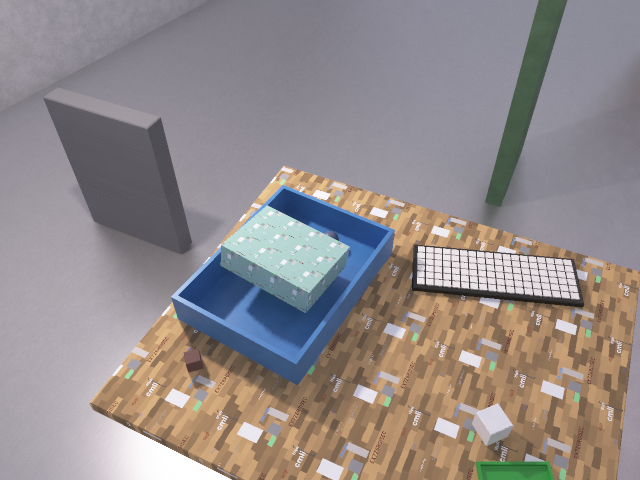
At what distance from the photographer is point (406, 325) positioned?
1.178 metres

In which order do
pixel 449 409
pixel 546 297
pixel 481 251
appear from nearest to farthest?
pixel 449 409 < pixel 546 297 < pixel 481 251

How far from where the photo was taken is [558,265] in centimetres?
126.5

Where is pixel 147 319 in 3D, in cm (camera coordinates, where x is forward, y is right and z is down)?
(215.1, -65.1, 30.0)

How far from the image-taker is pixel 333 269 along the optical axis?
1.169 m

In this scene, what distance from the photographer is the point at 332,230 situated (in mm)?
1368

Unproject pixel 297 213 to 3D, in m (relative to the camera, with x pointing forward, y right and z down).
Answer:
(1.401, -0.055, -0.065)

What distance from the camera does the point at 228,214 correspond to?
2546mm

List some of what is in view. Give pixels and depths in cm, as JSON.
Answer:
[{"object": "keyboard", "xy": [496, 275], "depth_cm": 124.7}, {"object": "cube", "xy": [492, 424], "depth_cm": 97.9}]

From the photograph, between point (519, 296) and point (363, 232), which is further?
point (363, 232)

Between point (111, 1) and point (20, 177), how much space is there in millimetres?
1346

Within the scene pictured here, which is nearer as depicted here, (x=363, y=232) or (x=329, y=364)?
(x=329, y=364)

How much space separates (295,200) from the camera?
137.3 centimetres

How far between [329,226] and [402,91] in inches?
82.06

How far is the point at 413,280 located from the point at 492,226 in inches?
53.35

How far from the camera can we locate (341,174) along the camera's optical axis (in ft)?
8.960

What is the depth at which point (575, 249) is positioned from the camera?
2.376 metres

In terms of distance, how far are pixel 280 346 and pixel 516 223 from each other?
1.663 metres
